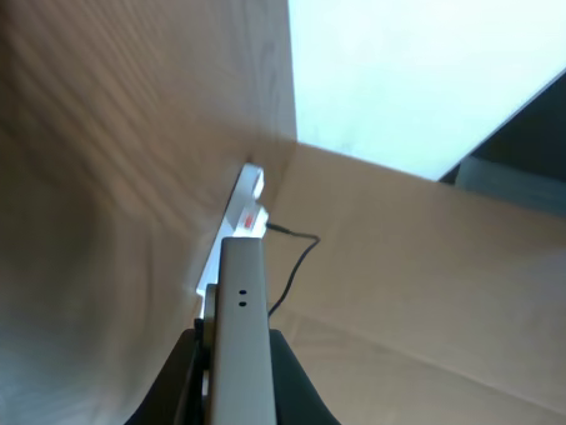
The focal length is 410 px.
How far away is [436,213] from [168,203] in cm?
77.1

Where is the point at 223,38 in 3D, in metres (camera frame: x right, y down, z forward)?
(-0.058, -0.168, 0.385)

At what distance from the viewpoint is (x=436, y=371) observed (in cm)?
92.6

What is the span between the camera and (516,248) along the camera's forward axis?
96.6 cm

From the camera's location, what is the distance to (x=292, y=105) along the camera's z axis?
0.859 meters

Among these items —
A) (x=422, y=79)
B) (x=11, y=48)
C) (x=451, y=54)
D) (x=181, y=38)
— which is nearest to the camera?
(x=11, y=48)

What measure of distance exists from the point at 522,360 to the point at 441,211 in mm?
357

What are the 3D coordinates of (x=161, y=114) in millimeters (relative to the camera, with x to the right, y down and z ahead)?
(-97, -79, 316)

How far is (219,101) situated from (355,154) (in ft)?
2.091

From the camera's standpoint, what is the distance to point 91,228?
27.2cm

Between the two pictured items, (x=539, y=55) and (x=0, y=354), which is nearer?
(x=0, y=354)

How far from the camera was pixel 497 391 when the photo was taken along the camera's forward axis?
2.984 feet

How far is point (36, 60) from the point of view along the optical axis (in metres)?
0.179

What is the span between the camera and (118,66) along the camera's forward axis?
241 millimetres

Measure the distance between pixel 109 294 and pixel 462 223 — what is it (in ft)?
2.842

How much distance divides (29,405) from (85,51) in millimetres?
239

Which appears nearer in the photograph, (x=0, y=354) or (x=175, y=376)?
(x=175, y=376)

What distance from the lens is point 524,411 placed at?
0.898m

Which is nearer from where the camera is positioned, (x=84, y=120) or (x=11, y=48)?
(x=11, y=48)

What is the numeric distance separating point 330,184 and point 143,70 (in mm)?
795

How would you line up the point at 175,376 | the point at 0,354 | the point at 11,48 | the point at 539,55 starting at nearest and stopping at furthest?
the point at 175,376, the point at 11,48, the point at 0,354, the point at 539,55

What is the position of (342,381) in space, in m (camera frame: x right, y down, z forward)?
(0.132, 0.380, 0.930)

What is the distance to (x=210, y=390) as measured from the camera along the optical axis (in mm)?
68
